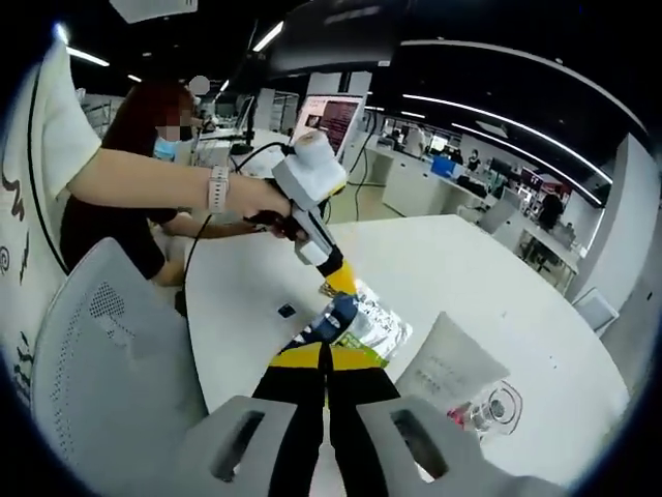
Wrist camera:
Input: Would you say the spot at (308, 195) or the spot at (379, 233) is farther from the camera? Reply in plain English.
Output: The spot at (379, 233) is further.
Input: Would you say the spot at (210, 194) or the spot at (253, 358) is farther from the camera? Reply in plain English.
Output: The spot at (253, 358) is further.
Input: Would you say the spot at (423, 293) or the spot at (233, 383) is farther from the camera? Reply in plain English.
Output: The spot at (423, 293) is further.
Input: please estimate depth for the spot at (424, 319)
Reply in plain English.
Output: 35.9 centimetres.
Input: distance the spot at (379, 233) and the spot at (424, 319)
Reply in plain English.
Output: Estimated: 32.0 centimetres.
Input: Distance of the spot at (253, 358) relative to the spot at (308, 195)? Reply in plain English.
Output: Roughly 21.3 centimetres in a straight line.
